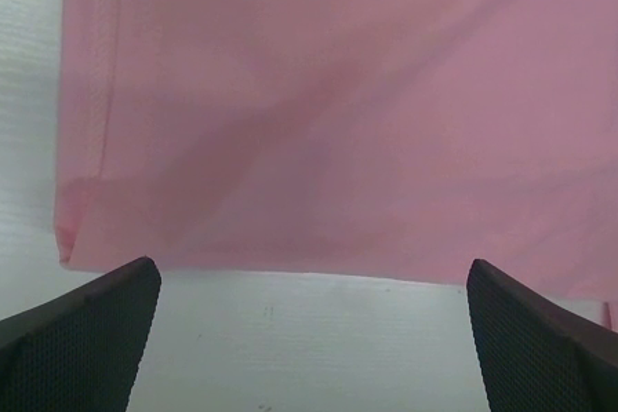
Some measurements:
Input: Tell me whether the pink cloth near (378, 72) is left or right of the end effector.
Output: Right
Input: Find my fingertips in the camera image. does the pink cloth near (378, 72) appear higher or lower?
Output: Higher
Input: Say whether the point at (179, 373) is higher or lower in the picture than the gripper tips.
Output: Lower
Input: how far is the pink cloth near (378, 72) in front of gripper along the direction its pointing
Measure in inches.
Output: 5.4 in
